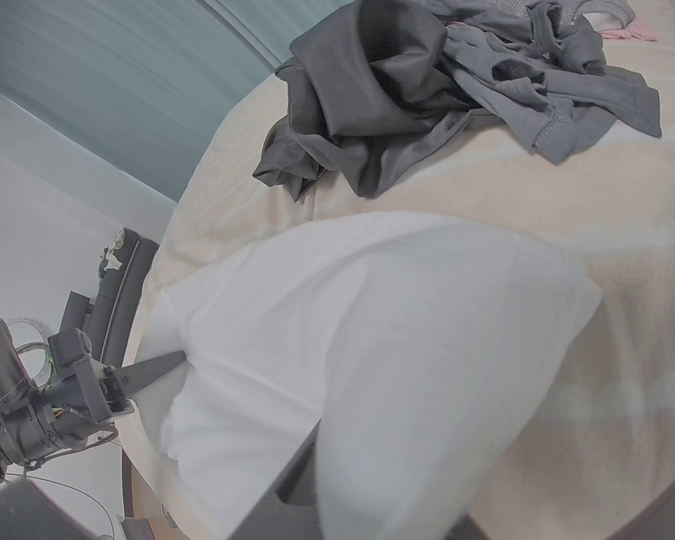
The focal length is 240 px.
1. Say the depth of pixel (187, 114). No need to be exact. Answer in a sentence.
Seen from the camera, pixel (187, 114) lies at a depth of 1.38 meters.
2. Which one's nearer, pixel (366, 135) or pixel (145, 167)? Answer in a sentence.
Comparing pixel (366, 135) and pixel (145, 167), the smaller distance from the camera belongs to pixel (366, 135).
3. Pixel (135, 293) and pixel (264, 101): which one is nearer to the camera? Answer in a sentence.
Between pixel (135, 293) and pixel (264, 101), the lens is nearest to pixel (264, 101).
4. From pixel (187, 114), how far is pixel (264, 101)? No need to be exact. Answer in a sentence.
Pixel (264, 101) lies at a distance from pixel (187, 114) of about 1.23 meters.
